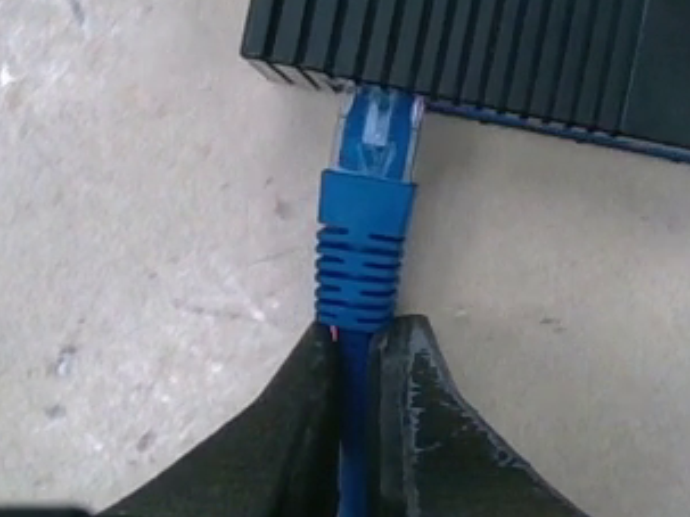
pixel (199, 69) camera distance ... 15.6 cm.
pixel (319, 481) camera range ... 8.6 cm.
pixel (470, 461) camera range ... 9.0 cm.
pixel (174, 422) z distance from camera ... 16.3 cm.
